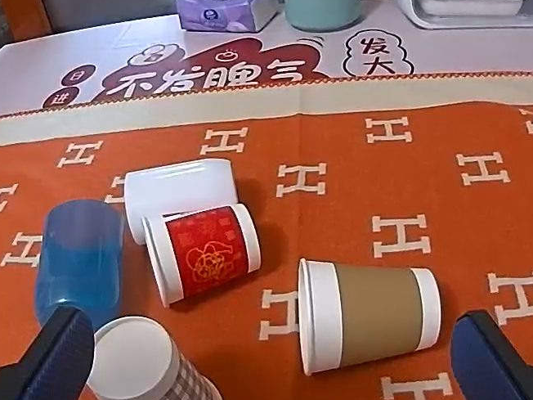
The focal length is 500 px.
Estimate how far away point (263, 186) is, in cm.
47.9
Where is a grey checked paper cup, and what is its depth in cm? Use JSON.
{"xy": [159, 391], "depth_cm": 24.6}
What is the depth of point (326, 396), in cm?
31.3
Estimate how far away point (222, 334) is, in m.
0.361
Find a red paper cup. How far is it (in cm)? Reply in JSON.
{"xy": [203, 252], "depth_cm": 35.7}
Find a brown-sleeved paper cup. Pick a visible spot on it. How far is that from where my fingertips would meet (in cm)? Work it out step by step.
Where the fingertips would meet: at (275, 324), depth ≈ 12.9 cm
Brown-sleeved paper cup: at (367, 312), depth ≈ 29.4 cm
Ahead = object depth − fingertip depth = 29.4 − 12.9 = 16.5 cm
Right of the fingertips ≈ 5.7 cm
Down from the fingertips ≈ 3.9 cm
Distance = √(ahead² + right² + down²) = √(16.5² + 5.7² + 3.9²) = 17.9 cm
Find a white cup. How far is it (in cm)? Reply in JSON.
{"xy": [179, 189], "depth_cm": 41.2}
